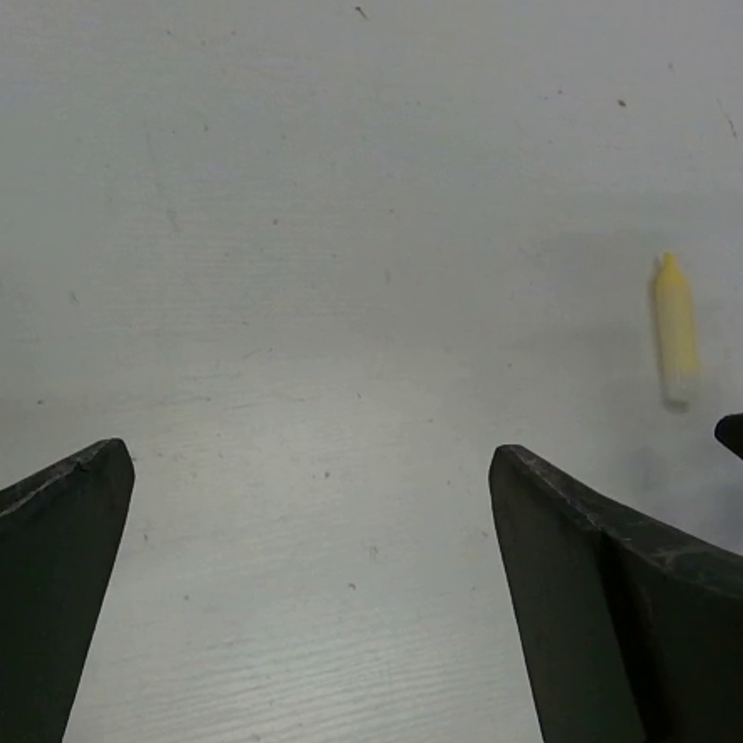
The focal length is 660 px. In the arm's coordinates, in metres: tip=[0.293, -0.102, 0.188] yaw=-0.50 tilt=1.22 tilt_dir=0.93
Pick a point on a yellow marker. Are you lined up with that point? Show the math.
Yellow marker: pixel (673, 302)
Where the gripper would land if lowered straight down: (185, 526)
Error right in the picture ≈ 0.305 m
Error up in the picture ≈ 0.154 m
Picture right, in the arm's axes = (cos(yaw), sin(yaw)) = (cos(-0.50), sin(-0.50)) = (0.878, -0.479)
Picture up, in the arm's axes = (-sin(yaw), cos(yaw)) = (0.479, 0.878)
Move = error right × picture right + error up × picture up = 0.305 × (0.878, -0.479) + 0.154 × (0.479, 0.878) = (0.342, -0.011) m
Goal = tip + move = (0.293, -0.102) + (0.342, -0.011) = (0.635, -0.113) m
Length of the move = √(0.342² + (-0.011)²) = 0.342 m
Lined up (within 0.02 m)? 0.342 ≥ 0.02, so no
